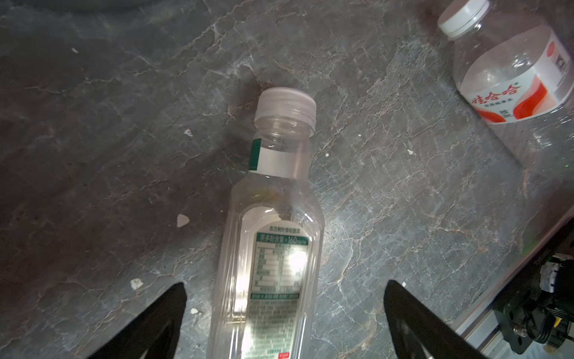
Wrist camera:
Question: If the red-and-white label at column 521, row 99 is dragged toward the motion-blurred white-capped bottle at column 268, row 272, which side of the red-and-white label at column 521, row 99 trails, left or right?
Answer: Right

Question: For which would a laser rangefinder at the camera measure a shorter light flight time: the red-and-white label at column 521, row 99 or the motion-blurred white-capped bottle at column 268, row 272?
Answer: The motion-blurred white-capped bottle

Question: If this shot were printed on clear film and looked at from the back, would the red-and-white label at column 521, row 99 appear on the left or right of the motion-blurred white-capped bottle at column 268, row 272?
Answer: Left

